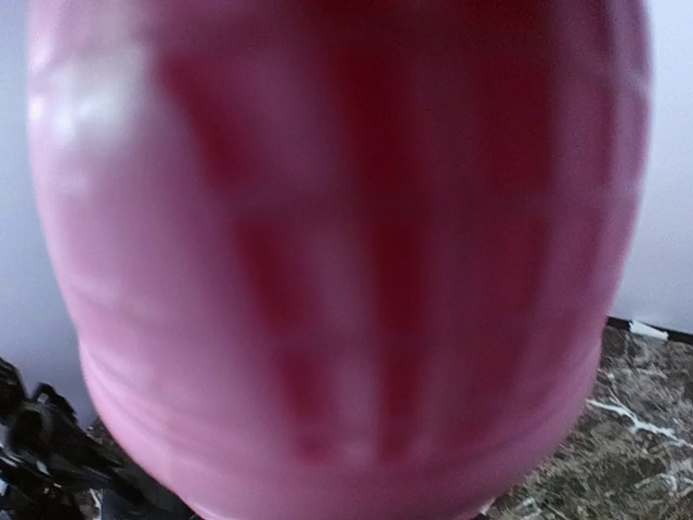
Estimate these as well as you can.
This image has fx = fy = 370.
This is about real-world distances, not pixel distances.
Question: How far would I have to move to get from the spot at pixel (83, 376) to the spot at pixel (653, 317) in a straight line? Round it. Answer in a sentence.
Answer: The estimated distance from the spot at pixel (653, 317) to the spot at pixel (83, 376) is 104cm.

Question: depth check: the spot at pixel (611, 442) vs the spot at pixel (653, 317), which is farther
Answer in a sentence.
Answer: Between the spot at pixel (611, 442) and the spot at pixel (653, 317), the more distant from the lens is the spot at pixel (653, 317).

Question: Who's closer to the camera, the spot at pixel (652, 166) or the spot at pixel (83, 376)? Answer in a sentence.
Answer: Of the spot at pixel (652, 166) and the spot at pixel (83, 376), the one in front from the camera's view is the spot at pixel (652, 166).

